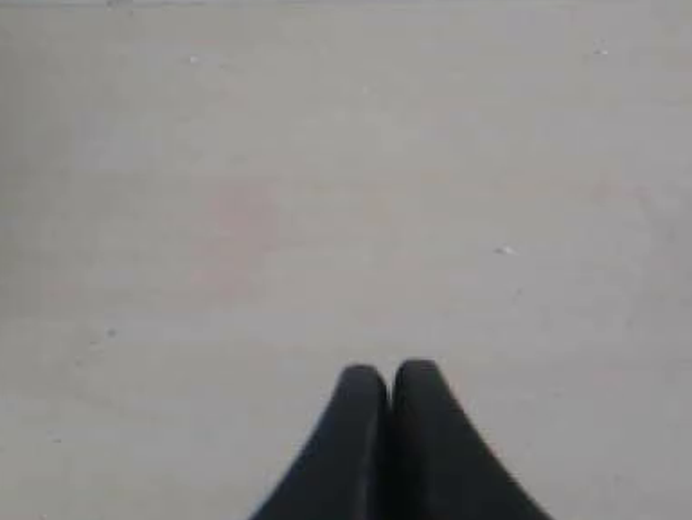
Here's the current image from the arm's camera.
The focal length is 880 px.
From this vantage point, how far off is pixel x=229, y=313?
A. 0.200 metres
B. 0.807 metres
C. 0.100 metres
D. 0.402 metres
D.
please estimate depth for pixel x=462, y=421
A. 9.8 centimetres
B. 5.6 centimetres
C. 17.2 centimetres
A.
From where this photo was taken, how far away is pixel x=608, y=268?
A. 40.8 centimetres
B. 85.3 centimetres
A.
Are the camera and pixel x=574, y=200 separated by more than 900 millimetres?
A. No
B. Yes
A.
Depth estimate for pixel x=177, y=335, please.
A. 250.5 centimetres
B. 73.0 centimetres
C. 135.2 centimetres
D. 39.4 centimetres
D.
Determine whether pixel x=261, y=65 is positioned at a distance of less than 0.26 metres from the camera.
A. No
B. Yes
A.
